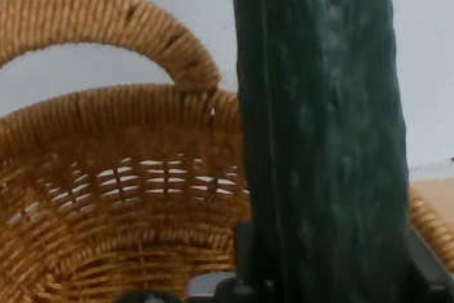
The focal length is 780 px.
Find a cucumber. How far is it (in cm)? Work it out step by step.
Pixel: (319, 99)
Endpoints: (240, 106), (398, 89)
Apparent size = √((398 - 240)² + (106 - 89)²) = 159 px
True size ≈ 2.9 cm
Distance = focal length · true size / apparent size = 780 · 2.9 / 159 = 14.2 cm
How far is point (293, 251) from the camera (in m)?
0.139
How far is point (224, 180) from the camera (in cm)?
32.8
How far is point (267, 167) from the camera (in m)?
0.143
